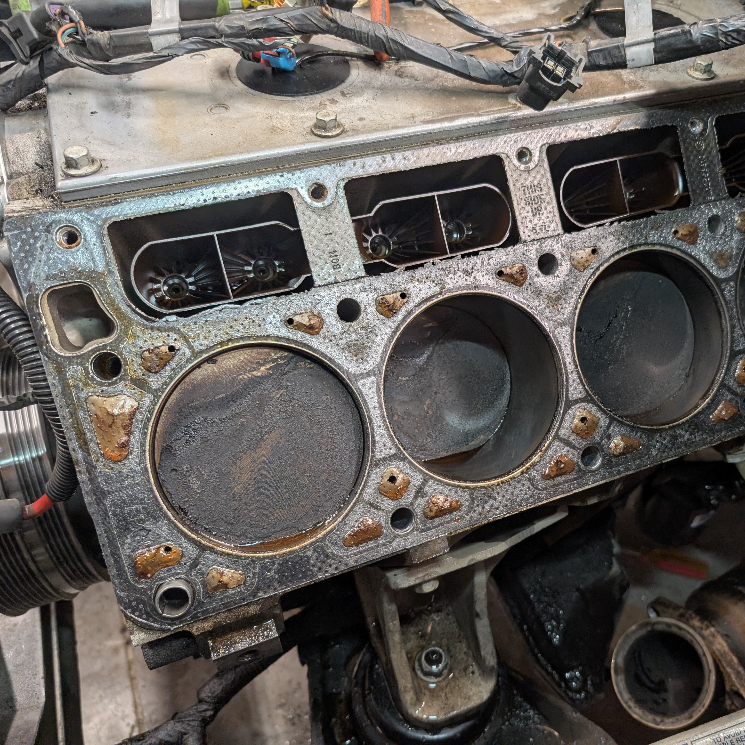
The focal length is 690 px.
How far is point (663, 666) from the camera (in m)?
0.486
